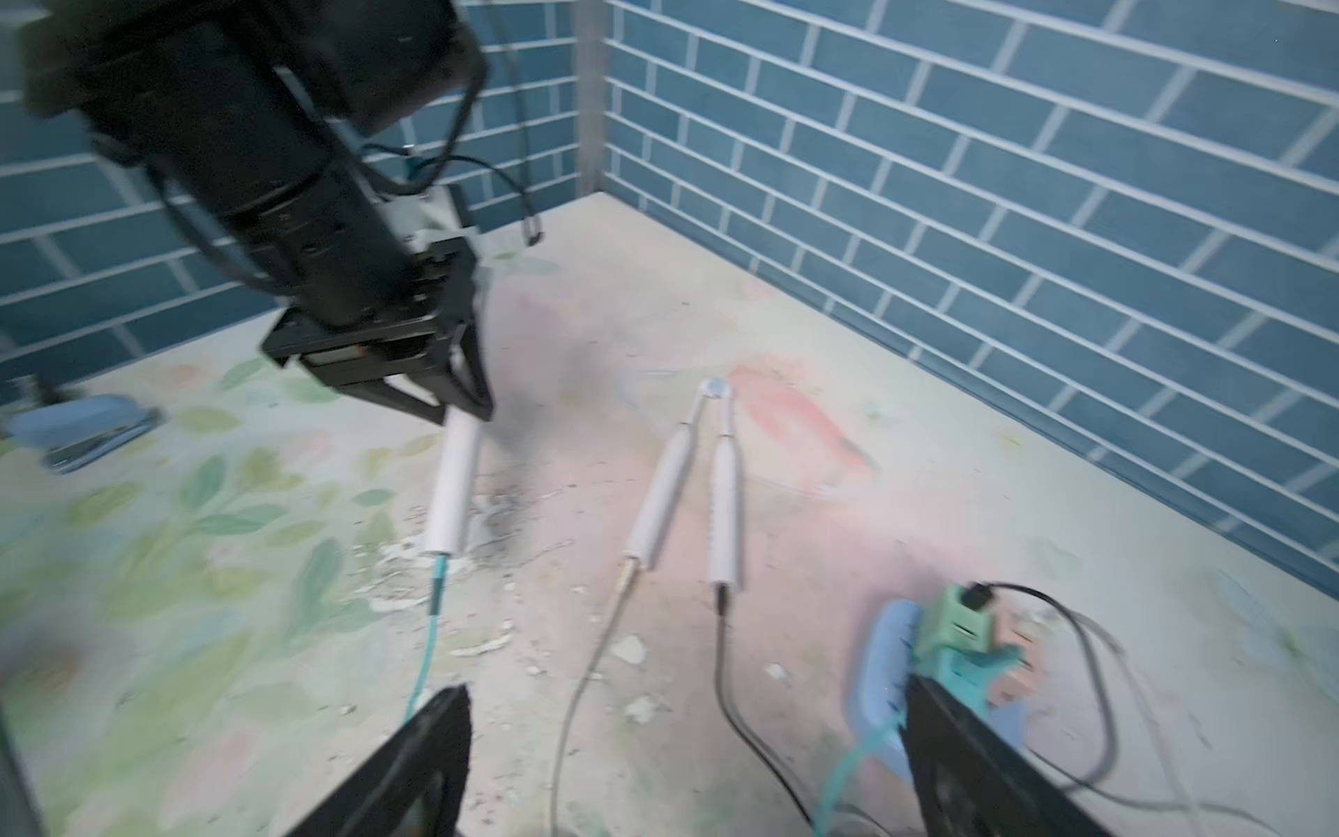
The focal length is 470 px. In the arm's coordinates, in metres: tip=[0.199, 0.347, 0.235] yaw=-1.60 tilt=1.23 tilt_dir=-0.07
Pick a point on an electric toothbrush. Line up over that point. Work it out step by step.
Electric toothbrush: pixel (453, 492)
Spot straight below the gripper: (628, 834)
Error right in the picture ≈ -0.122 m
Error up in the picture ≈ 0.146 m
Picture right, in the arm's axes = (cos(yaw), sin(yaw)) = (cos(-1.60), sin(-1.60)) = (-0.029, -1.000)
Picture up, in the arm's axes = (-sin(yaw), cos(yaw)) = (1.000, -0.029)
Move = error right × picture right + error up × picture up = -0.122 × (-0.029, -1.000) + 0.146 × (1.000, -0.029) = (0.150, 0.118) m
Goal = tip + move = (0.199, 0.347) + (0.150, 0.118) = (0.349, 0.465) m
Length of the move = √(0.150² + 0.118²) = 0.191 m
Already lined up (within 0.02 m)? 0.191 ≥ 0.02, so no
